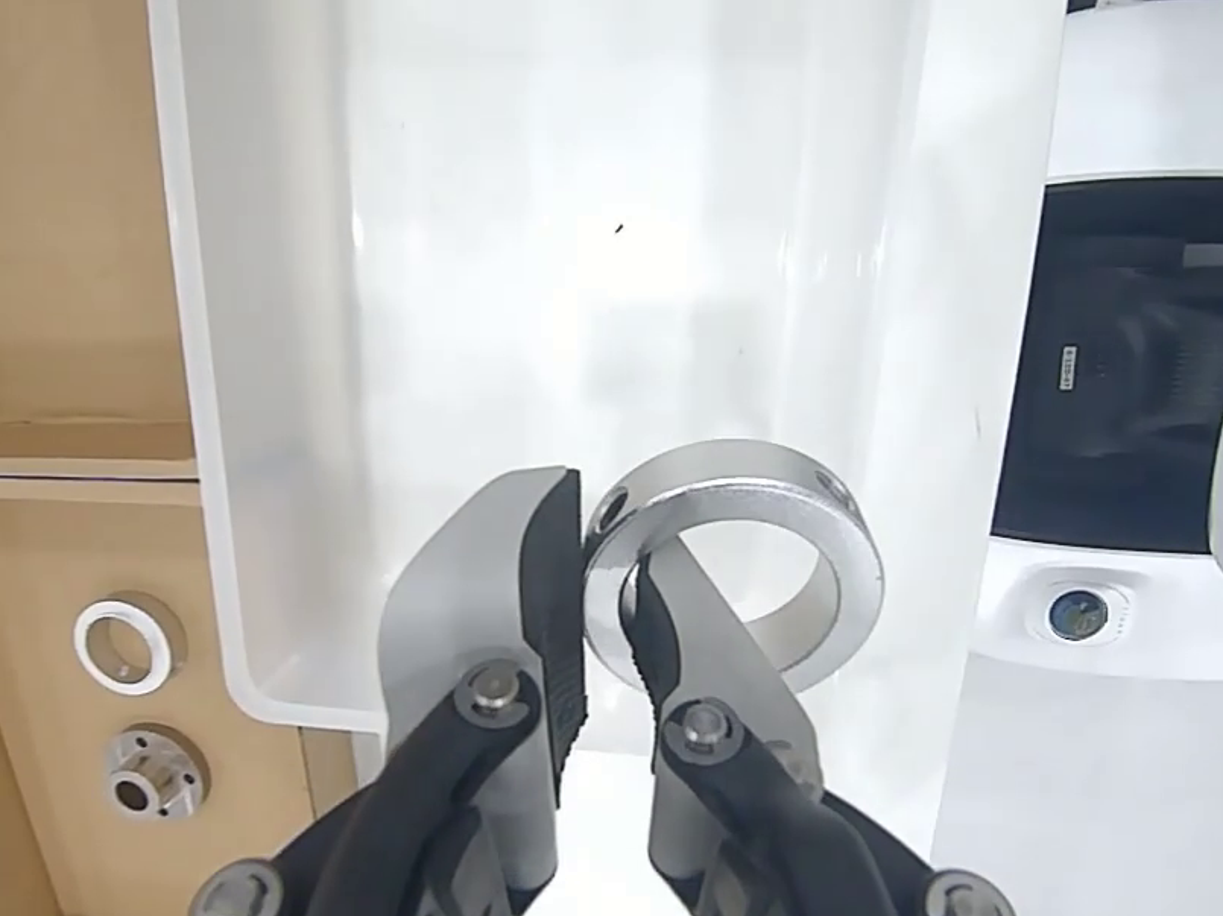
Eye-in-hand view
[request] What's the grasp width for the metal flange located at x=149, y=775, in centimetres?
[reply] about 4.8 cm
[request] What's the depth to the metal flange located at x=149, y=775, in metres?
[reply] about 0.357 m
